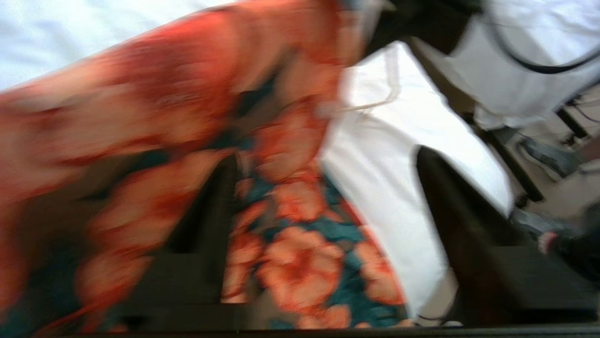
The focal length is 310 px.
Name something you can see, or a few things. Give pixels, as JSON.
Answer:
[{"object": "shirt", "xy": [291, 262]}]

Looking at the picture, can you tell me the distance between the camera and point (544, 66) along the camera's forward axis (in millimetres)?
803

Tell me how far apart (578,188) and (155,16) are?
1.784m

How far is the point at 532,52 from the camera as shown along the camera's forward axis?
80.0 cm

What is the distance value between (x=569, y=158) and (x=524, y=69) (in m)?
0.771

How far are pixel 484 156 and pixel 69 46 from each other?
0.654m

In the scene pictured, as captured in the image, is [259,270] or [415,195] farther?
[415,195]

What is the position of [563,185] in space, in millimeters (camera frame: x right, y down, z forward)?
(1218, 58, 1367)

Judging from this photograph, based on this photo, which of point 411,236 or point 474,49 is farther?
point 474,49

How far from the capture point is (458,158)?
1.658ft

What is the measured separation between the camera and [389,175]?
475 mm

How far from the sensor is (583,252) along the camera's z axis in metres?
0.357

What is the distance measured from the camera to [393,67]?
551mm

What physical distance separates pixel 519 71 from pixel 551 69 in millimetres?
71

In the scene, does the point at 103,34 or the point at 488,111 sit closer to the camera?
the point at 103,34

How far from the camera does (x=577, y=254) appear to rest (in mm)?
365

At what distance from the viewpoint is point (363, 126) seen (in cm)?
49.8

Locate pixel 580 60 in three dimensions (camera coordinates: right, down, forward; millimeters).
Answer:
(750, -296, 793)
